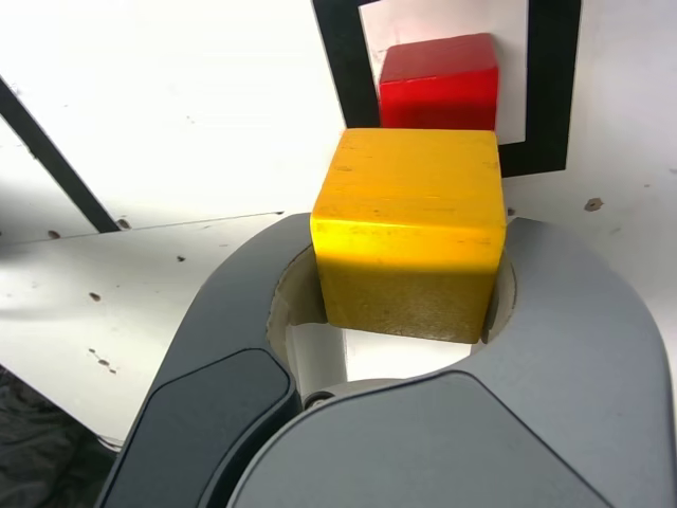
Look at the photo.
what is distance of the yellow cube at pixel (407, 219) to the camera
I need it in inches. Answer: 3
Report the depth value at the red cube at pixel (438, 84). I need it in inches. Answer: 5
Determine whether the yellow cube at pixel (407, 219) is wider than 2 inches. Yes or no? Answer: No
